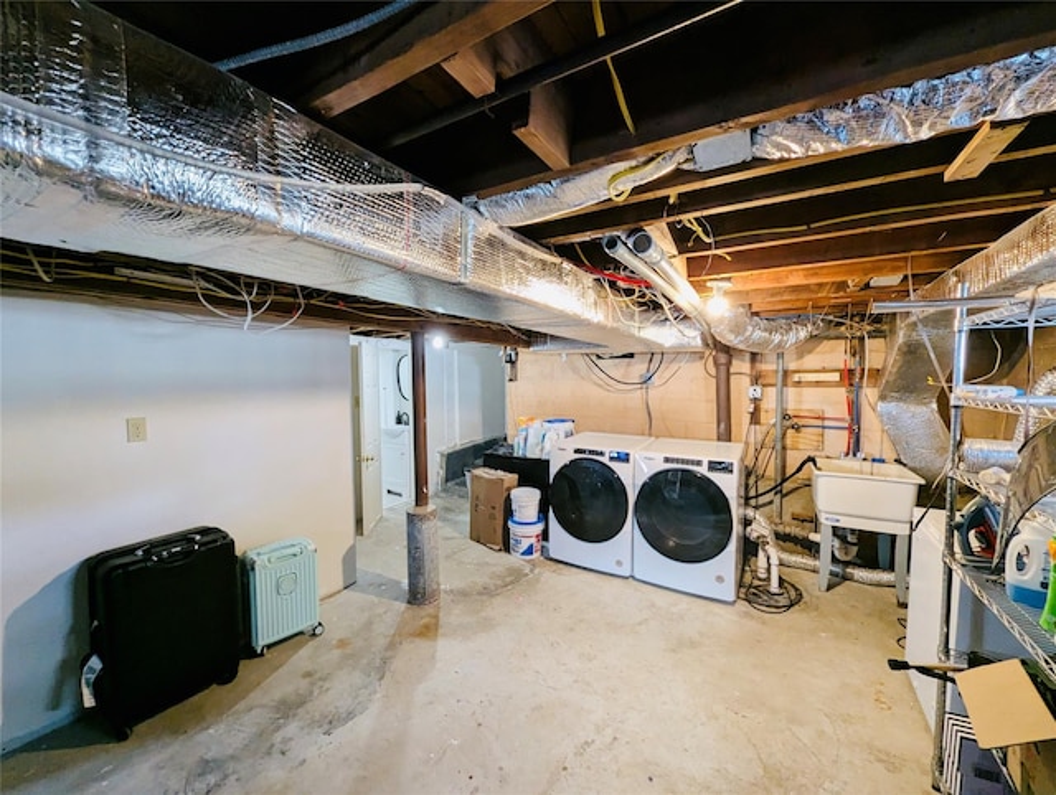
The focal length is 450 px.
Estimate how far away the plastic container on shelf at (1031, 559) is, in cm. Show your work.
Edges: (1031, 521), (1022, 605)
Real span ≈ 25.7 cm
Apparent span = √((1031 - 1022)² + (605 - 521)²) = 84 px
Depth = focal length · real span / apparent span = 450 · 25.7 / 84 = 137.7 cm
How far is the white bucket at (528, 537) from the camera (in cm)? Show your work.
Edges: (538, 514), (538, 557)
Real span ≈ 35.1 cm
Apparent span = 557 - 514 = 43 px
Depth = focal length · real span / apparent span = 450 · 35.1 / 43 = 367.3 cm
